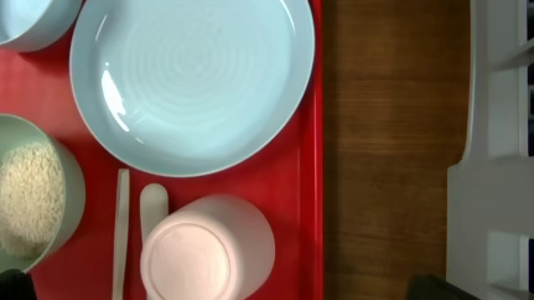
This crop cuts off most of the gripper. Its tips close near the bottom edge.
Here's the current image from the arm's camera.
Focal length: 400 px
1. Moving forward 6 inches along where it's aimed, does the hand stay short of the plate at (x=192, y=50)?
yes
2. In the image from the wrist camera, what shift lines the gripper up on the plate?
left by 0.9 inches / up by 0.3 inches
